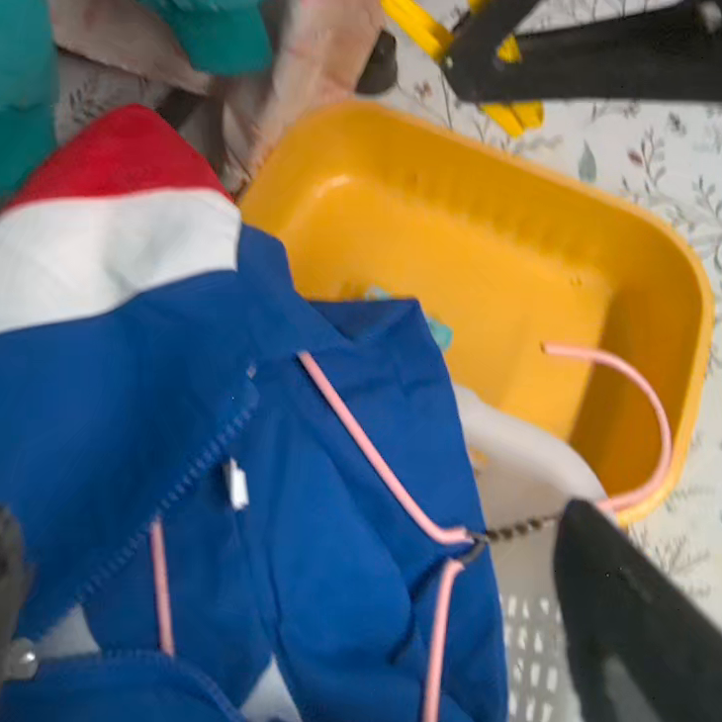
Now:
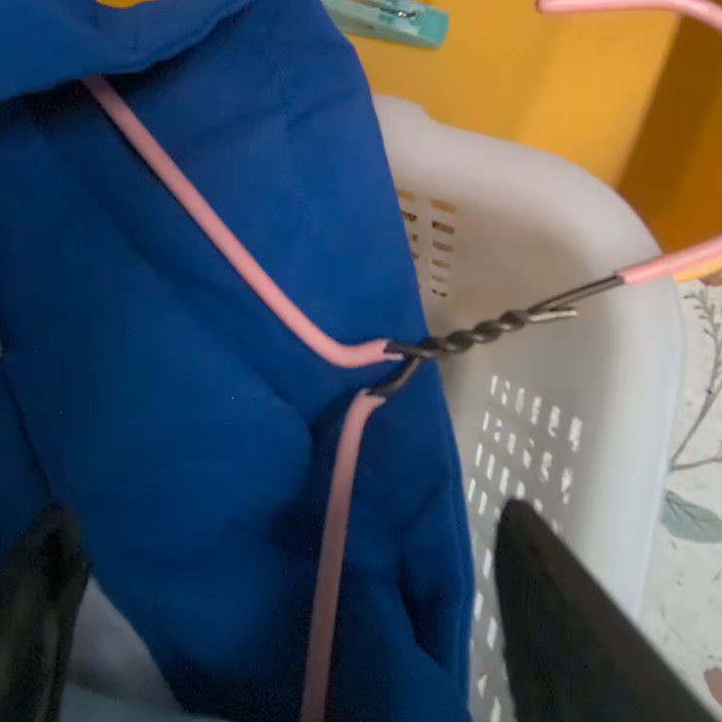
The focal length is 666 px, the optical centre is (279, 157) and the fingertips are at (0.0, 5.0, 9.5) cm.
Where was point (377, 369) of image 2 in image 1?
[458, 546]
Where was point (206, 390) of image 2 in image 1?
[356, 548]
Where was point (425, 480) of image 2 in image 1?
[479, 629]
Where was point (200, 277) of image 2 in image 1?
[353, 476]
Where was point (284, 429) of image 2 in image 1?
[395, 582]
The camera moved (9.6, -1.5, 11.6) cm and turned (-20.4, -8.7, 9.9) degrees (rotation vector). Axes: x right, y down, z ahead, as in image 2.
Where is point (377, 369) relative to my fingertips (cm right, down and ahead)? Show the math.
Match in image 1: (458, 546)
Lens distortion: small
With the camera's turn undone = (458, 546) rotated by (20.4, 8.7, -9.9) degrees = (585, 246)
Parallax in x = 585 - 377 = 208 px
Pixels from centre = 585 - 279 = 306 px
Depth = (focal length * move right - pixels from centre * move ahead) / parallax = (666 * 9.6 - 306 * 11.6) / 208 = (6393.6 - 3549.6) / 208 = 2844 / 208 = 13.7 cm
Right of the camera: about 2.0 cm
Down from the camera: about 4.1 cm
From the fingertips = (right, down, depth) - fingertips = (2.0, 4.1, 13.7) - (0.0, 5.0, 9.5) = (2.0, -0.9, 4.2) cm
If I closed now, would that point be between the fingertips? no
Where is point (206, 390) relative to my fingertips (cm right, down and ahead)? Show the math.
Match in image 1: (356, 548)
Lens distortion: small
With the camera's turn undone = (356, 548) rotated by (20.4, 8.7, -9.9) degrees = (487, 258)
Parallax in x = 487 - 206 = 281 px
Pixels from centre = 487 - 279 = 208 px
Depth = (focal length * move right - pixels from centre * move ahead) / parallax = (666 * 9.6 - 208 * 11.6) / 281 = (6393.6 - 2412.8) / 281 = 3980.8 / 281 = 14.2 cm
Right of the camera: about -1.6 cm
Down from the camera: about 4.6 cm
From the fingertips = (right, down, depth) - fingertips = (-1.6, 4.6, 14.2) - (0.0, 5.0, 9.5) = (-1.6, -0.4, 4.7) cm
If I closed now, would that point be between the fingertips? no
